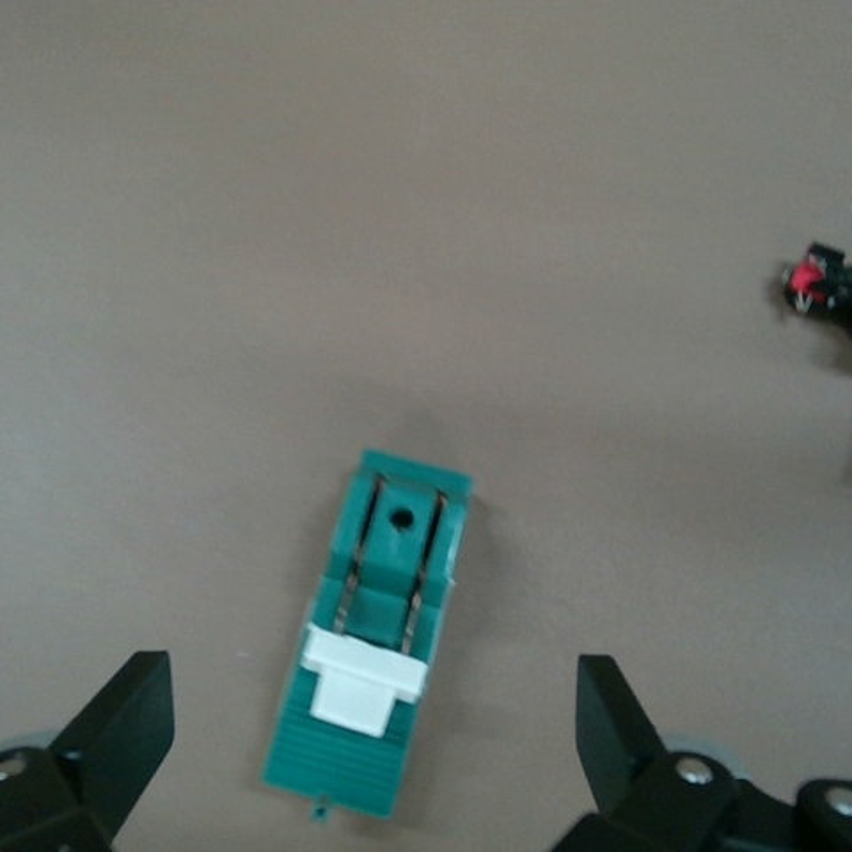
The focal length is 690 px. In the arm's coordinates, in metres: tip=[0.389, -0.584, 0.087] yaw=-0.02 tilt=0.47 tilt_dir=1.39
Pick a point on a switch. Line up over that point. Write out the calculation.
Switch: pixel (375, 668)
Going straight down, the gripper lands at: (372, 696)
Error right in the image ~ 0.001 m
Error up in the image ~ 0.009 m
Image right, in the arm's axes = (cos(yaw), sin(yaw)) = (cos(-0.02), sin(-0.02)) = (1.000, -0.020)
Image up, in the arm's axes = (-sin(yaw), cos(yaw)) = (0.020, 1.000)
Move = error right * image right + error up * image up = 0.001 * (1.000, -0.020) + 0.009 * (0.020, 1.000) = (0.001, 0.009) m
Target = tip + move = (0.389, -0.584) + (0.001, 0.009) = (0.390, -0.575) m
Length of the move = sqrt(0.001**2 + 0.009**2) = 0.009 m
Lined up before moving (within 0.02 m)? 0.009 < 0.02, so yes
